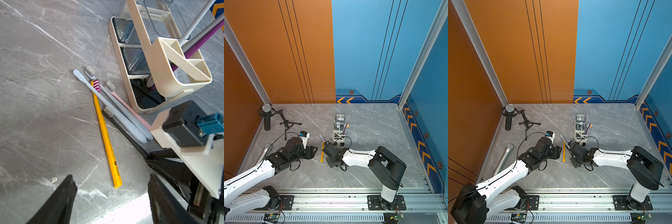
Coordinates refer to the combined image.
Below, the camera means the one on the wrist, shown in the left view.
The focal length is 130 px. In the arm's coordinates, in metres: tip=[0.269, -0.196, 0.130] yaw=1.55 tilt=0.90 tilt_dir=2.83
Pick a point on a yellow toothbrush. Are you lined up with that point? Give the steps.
Yellow toothbrush: pixel (105, 135)
Spot straight below the gripper: (87, 171)
Error right in the picture ≈ 0.027 m
Error up in the picture ≈ 0.053 m
Picture right, in the arm's axes = (cos(yaw), sin(yaw)) = (cos(1.55), sin(1.55)) = (0.021, 1.000)
Picture up, in the arm's axes = (-sin(yaw), cos(yaw)) = (-1.000, 0.021)
Move = error right × picture right + error up × picture up = 0.027 × (0.021, 1.000) + 0.053 × (-1.000, 0.021) = (-0.052, 0.028) m
New position = tip + move = (0.269, -0.196) + (-0.052, 0.028) = (0.217, -0.168) m
Distance to move = √((-0.052)² + 0.028²) = 0.059 m
Lined up (within 0.02 m)? 0.059 ≥ 0.02, so no
